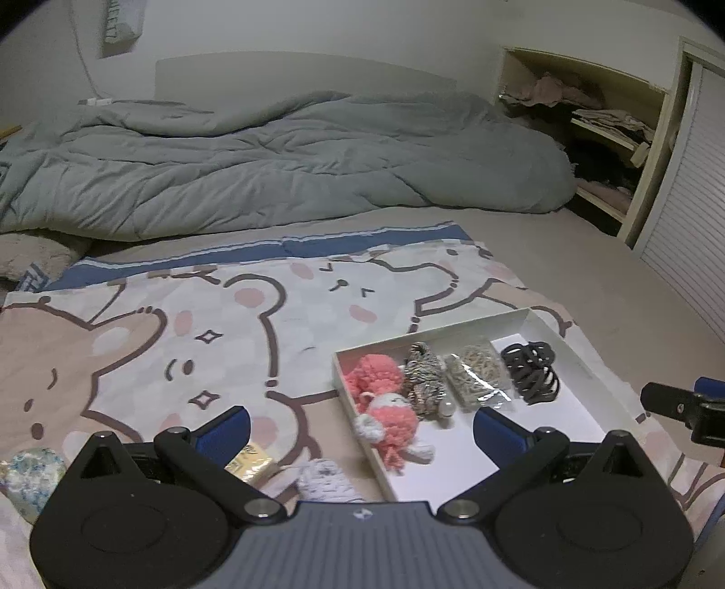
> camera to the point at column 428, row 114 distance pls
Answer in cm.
96.5 cm.
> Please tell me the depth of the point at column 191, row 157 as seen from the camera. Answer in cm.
66.1 cm.
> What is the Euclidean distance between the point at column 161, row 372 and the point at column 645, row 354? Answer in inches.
33.6 in.
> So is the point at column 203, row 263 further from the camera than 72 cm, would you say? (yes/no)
No.
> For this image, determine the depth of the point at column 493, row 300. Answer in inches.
21.5 in.
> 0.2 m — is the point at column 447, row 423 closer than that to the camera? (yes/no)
No.
